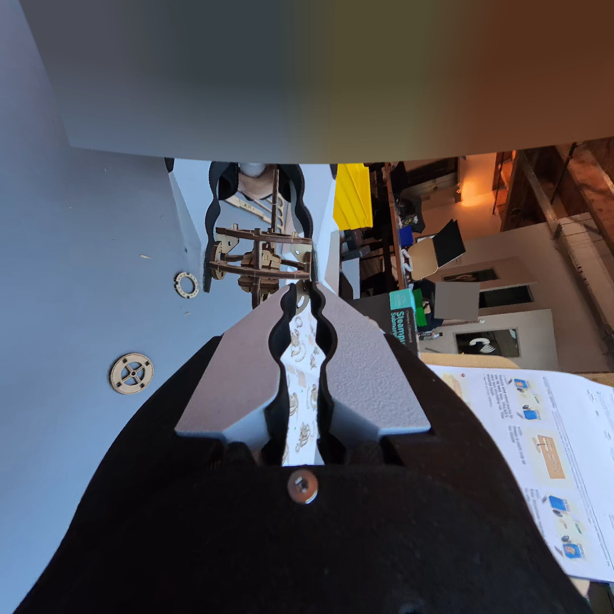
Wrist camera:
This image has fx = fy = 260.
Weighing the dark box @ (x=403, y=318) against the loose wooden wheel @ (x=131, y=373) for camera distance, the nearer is the loose wooden wheel.
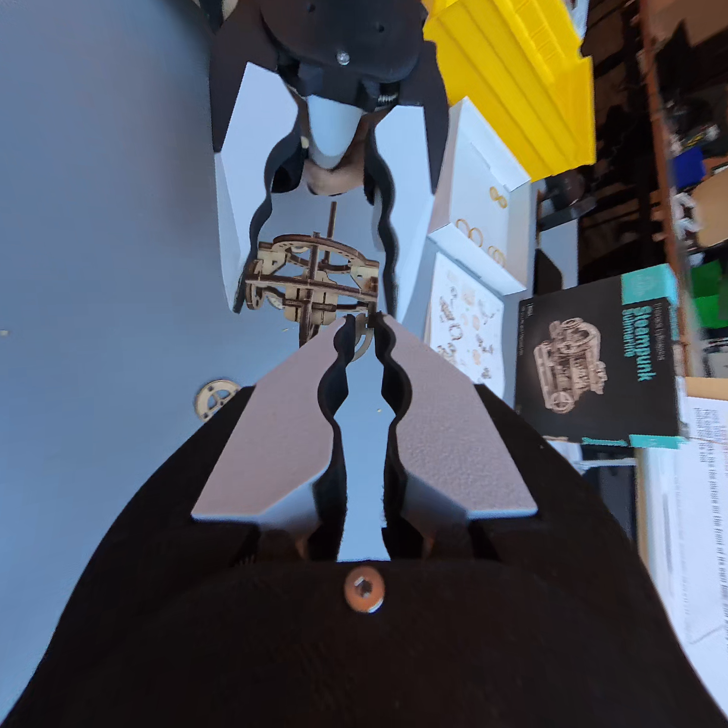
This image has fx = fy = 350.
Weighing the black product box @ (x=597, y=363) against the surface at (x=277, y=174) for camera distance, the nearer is the surface at (x=277, y=174).
